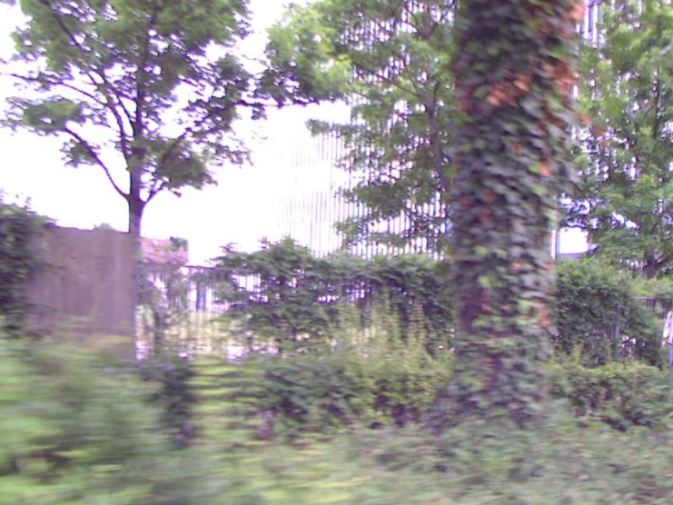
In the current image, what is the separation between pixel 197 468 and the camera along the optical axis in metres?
6.98

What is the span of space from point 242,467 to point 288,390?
79cm

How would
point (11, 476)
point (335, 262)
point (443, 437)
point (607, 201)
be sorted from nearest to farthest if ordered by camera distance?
point (443, 437)
point (11, 476)
point (335, 262)
point (607, 201)

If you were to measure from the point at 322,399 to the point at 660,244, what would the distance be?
18915mm

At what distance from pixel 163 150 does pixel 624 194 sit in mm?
12080

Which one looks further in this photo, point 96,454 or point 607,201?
point 607,201

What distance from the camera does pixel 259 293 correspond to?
12.4 meters

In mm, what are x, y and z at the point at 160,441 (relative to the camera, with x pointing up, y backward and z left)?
(-1414, -6946, 1366)

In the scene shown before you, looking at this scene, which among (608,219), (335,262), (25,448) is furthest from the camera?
(608,219)

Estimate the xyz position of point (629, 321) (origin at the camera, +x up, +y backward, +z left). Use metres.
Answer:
(-1.32, -17.59, -5.81)

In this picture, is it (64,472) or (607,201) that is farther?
(607,201)

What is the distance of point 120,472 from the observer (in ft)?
21.7

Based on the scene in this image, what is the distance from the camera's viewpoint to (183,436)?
7.14 meters

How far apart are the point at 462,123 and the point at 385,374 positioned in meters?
3.83

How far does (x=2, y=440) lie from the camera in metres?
6.61

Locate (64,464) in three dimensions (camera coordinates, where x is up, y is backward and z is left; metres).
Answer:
(-1.47, -6.46, 1.96)

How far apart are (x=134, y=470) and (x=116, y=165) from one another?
22.8ft

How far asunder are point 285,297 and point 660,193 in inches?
456

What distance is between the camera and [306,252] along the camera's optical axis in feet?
41.3

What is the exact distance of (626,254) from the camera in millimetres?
20100

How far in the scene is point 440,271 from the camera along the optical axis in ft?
17.4

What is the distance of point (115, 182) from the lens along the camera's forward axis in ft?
46.3

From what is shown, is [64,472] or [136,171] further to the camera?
[136,171]
